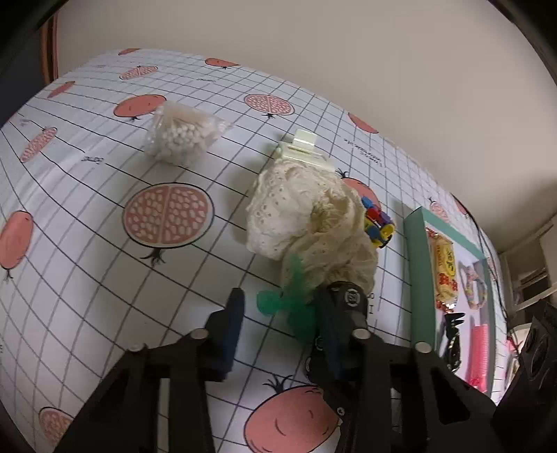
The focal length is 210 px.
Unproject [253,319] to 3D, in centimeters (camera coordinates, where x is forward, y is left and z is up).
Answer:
(13.3, 1.6, -5.2)

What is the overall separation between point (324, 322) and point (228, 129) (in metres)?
0.21

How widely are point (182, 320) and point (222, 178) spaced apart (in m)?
0.12

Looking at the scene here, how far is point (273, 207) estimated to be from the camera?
0.12m

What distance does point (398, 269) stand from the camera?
7.63 inches

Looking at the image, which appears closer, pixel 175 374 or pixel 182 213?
pixel 175 374

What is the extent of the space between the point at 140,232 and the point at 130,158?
3.29 inches

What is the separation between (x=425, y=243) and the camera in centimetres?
18.6

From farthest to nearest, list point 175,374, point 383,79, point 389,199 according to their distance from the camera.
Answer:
point 383,79
point 389,199
point 175,374

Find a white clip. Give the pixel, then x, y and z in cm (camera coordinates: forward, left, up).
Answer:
[303, 146], at (19.3, -2.5, 9.0)

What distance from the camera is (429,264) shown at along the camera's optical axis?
0.17 metres

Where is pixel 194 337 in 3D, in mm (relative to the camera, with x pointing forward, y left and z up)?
(74, 33, -39)

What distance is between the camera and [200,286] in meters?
0.13

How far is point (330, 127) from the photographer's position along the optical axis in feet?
0.90

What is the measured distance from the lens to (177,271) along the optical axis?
13.0 centimetres

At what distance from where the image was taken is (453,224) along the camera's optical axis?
295 mm

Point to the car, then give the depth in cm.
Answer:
[380,223], 16.5 cm

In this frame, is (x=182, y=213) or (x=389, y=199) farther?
(x=389, y=199)

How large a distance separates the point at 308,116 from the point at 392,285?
0.25 meters
